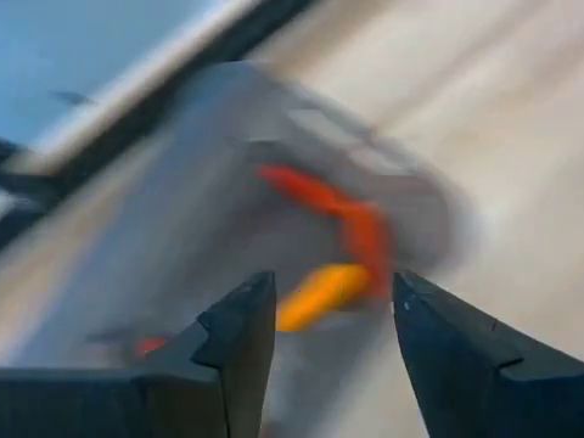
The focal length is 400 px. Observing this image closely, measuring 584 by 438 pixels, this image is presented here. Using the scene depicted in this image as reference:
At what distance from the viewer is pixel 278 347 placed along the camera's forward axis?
9.62 inches

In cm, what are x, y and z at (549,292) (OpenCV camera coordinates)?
(15.7, 4.5, 23.4)

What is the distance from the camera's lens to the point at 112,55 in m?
0.280

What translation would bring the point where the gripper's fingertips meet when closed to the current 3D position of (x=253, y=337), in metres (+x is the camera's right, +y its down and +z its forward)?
(-0.021, 0.003, -0.033)

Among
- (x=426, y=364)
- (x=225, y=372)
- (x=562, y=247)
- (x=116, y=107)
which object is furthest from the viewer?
(x=116, y=107)

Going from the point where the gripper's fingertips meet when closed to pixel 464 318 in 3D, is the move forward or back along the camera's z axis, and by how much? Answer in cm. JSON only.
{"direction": "back", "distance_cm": 3.4}

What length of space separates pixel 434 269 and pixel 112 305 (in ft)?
0.676

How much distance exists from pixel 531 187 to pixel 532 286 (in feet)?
0.200

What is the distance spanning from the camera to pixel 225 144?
26.0 centimetres

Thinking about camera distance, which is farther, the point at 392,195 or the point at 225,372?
the point at 392,195

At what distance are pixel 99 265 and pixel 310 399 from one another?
0.160 m

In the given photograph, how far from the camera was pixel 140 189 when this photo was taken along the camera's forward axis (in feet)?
0.861

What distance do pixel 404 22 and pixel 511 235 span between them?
15.4 centimetres

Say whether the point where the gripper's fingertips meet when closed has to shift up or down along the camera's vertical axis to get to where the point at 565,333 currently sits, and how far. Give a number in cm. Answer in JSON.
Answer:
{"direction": "down", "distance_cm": 4.9}

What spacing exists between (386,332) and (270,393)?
0.081 m

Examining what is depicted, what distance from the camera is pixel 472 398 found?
65 millimetres

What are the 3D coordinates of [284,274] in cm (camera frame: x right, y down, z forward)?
(-0.5, 3.5, 24.8)

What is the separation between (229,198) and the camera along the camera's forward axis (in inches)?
10.09

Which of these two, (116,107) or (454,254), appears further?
(116,107)

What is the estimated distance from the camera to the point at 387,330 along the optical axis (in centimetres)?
24.0

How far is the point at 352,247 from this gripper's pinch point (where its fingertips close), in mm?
139

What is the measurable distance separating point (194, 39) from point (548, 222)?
9.99 inches

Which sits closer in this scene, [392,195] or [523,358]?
[523,358]

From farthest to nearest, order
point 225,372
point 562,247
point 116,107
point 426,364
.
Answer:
point 116,107
point 562,247
point 426,364
point 225,372

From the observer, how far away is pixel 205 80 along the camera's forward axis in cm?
26.5

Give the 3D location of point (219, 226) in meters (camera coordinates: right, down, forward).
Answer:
(-0.046, 0.005, 0.255)

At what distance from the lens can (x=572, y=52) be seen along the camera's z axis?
0.246 metres
